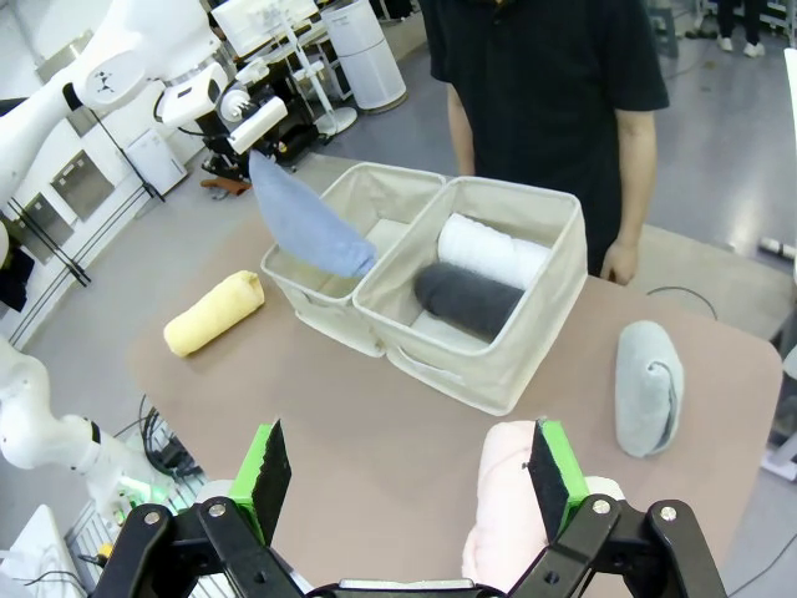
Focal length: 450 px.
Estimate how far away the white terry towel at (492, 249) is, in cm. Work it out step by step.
Real span ≈ 6.9 cm
Opposite edges: (483, 274), (499, 232)
Apparent span = √((499 - 483)² + (274 - 232)²) = 45 px
Depth = focal length × real span / apparent span = 450 × 6.9 / 45 = 69.0 cm
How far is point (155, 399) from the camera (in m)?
0.825
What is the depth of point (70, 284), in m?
3.449
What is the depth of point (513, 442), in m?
0.484
